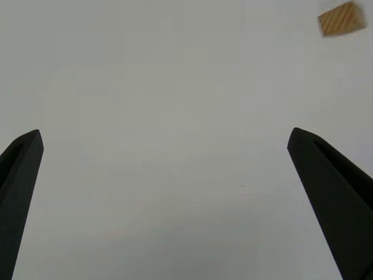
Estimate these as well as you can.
Estimate the triangular block at (341, 18)'s real width, not how big it looks in the image. Use cm. Digits only.
3.0
